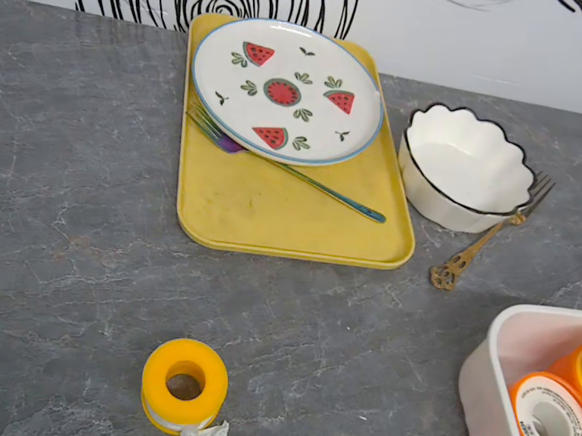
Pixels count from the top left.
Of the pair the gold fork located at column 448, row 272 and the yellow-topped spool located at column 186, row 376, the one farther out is the gold fork.
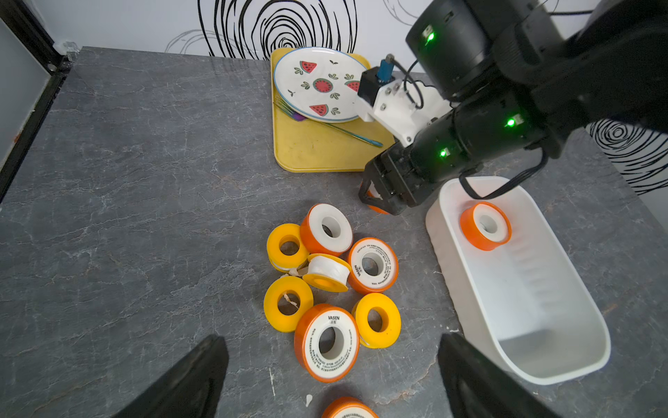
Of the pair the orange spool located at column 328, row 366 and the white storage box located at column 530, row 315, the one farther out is the white storage box.
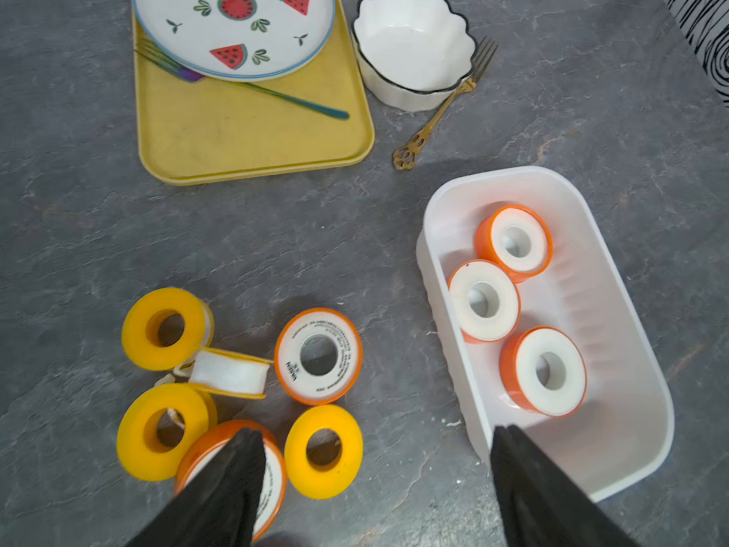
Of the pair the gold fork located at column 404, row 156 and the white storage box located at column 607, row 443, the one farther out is the gold fork.
